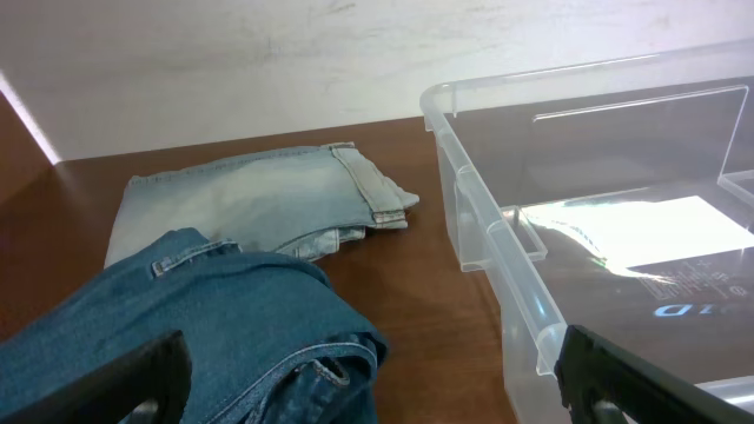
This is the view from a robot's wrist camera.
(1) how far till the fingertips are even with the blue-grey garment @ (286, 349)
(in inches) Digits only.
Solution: 2.9
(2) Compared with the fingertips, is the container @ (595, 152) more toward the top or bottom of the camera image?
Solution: top
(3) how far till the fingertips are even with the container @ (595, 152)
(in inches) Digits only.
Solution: 10.7
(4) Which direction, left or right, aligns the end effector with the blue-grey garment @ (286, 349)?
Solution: left
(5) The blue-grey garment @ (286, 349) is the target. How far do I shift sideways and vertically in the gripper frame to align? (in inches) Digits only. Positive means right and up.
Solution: -1.8, -3.0
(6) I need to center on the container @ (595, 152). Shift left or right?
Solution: right
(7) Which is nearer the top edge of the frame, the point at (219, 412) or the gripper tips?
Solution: the gripper tips
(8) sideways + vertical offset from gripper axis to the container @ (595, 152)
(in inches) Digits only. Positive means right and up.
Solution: 7.9, -1.3
